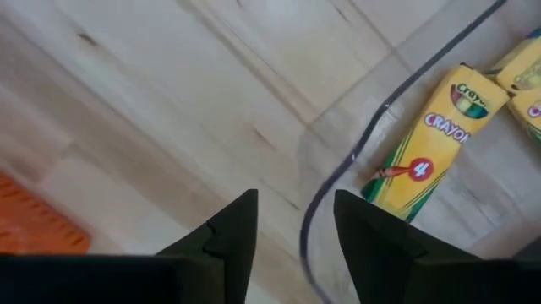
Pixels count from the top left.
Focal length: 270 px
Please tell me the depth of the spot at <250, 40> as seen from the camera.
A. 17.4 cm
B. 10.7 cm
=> A
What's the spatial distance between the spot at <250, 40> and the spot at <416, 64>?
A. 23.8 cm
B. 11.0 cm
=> B
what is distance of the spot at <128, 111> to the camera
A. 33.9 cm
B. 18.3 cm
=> B
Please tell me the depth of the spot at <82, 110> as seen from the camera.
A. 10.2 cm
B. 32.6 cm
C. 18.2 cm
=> C
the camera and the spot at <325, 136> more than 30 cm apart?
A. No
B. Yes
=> A
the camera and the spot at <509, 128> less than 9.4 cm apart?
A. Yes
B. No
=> B
